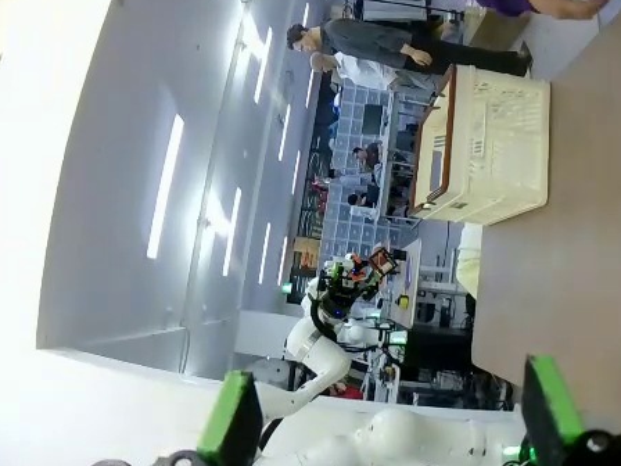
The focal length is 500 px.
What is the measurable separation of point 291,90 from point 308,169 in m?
0.937

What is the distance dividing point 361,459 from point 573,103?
0.800 m

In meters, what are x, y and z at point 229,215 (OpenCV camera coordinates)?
(-0.785, -0.163, 4.812)

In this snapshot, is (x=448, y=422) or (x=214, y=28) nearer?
(x=448, y=422)

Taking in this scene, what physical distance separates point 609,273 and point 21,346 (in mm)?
2390

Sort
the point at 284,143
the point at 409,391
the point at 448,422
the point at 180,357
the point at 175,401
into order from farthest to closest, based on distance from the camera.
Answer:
the point at 284,143
the point at 180,357
the point at 409,391
the point at 175,401
the point at 448,422

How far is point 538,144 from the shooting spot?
84.1 cm

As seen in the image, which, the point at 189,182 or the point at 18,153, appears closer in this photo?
the point at 18,153

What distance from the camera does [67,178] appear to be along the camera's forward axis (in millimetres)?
2292

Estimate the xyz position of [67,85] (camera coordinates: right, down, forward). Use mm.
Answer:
(-1245, -727, 2267)

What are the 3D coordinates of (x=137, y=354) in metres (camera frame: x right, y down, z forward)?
(-1.195, 0.832, 3.262)

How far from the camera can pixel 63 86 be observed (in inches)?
89.21

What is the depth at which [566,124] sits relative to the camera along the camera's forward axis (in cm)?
77.8

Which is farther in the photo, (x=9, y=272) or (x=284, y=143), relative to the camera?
(x=284, y=143)

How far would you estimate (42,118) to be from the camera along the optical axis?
2251 millimetres

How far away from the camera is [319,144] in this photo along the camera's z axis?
18.891ft

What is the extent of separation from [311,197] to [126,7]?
353.0 cm

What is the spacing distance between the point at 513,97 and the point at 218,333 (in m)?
4.409

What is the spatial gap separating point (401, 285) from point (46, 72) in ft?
8.206

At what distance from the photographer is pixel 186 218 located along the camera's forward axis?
3865mm

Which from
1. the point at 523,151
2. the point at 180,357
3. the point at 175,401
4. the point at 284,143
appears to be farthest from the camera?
the point at 284,143

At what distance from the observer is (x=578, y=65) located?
2.429 feet

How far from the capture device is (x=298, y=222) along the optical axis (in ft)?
18.892
